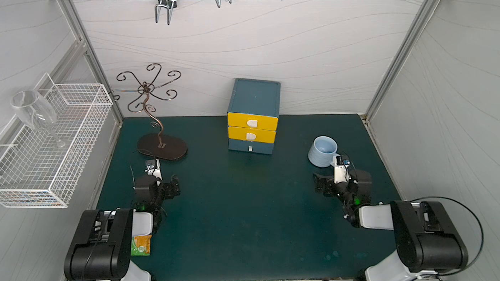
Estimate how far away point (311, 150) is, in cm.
105.4
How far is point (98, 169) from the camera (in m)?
1.100
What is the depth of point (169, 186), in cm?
85.8
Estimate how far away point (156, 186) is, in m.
0.758
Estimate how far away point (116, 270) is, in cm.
44.7
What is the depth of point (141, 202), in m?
0.736
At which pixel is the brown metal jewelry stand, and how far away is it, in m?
(153, 145), 1.107 m
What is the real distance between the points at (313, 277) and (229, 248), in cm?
27.1
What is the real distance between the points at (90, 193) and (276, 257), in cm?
74.9
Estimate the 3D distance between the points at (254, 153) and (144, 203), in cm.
51.5
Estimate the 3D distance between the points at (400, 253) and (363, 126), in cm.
81.8
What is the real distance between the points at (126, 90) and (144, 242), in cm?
50.5
